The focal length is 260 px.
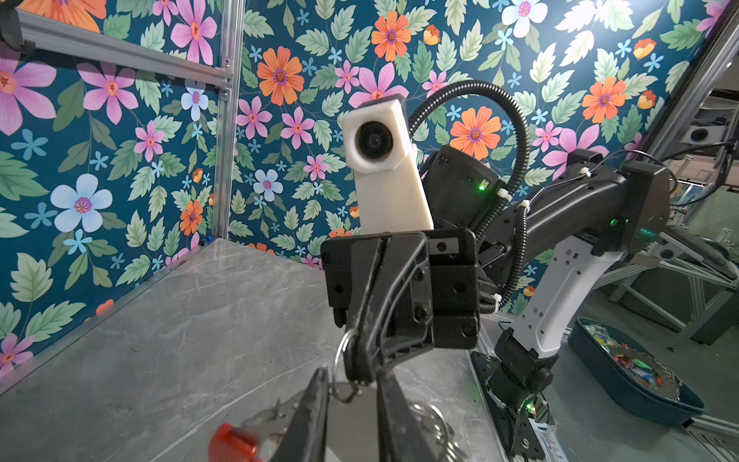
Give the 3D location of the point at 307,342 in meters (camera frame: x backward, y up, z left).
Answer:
(-0.516, -0.203, 0.093)

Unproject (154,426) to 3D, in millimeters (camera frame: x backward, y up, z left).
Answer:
(-336, -235, 260)

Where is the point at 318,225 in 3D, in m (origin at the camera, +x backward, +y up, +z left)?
(-0.778, 0.022, 0.107)

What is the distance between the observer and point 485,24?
558mm

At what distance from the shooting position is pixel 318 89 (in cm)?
64.3

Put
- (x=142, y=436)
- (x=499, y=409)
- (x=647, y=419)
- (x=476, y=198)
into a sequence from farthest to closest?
(x=647, y=419)
(x=499, y=409)
(x=142, y=436)
(x=476, y=198)

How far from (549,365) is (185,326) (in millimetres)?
652

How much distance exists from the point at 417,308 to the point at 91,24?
1.757 feet

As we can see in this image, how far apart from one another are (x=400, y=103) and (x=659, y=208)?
1.202 feet

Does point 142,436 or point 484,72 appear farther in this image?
point 484,72

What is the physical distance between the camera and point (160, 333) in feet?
1.465

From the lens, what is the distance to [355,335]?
4.01 inches

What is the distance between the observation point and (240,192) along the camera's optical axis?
30.01 inches

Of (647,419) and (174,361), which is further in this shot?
(647,419)

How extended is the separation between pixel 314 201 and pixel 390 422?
706 millimetres

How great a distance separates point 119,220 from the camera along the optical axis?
0.468m

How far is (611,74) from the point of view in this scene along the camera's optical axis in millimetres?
566

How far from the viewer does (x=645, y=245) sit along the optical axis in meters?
0.322

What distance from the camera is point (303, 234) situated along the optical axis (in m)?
0.792

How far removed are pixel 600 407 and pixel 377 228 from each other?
74.2 cm

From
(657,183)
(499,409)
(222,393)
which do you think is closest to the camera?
(657,183)

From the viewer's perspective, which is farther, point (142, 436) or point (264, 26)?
point (264, 26)

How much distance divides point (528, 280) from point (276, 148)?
31.93 inches
